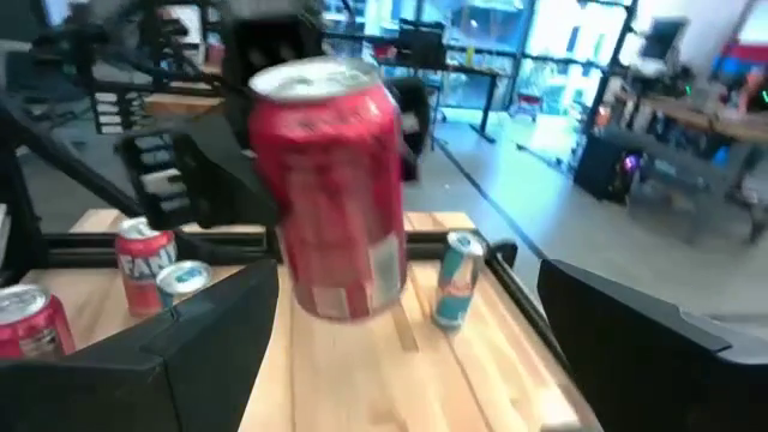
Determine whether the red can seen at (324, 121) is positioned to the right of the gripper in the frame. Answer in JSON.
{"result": false}
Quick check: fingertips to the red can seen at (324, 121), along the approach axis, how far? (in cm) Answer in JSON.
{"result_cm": 5}
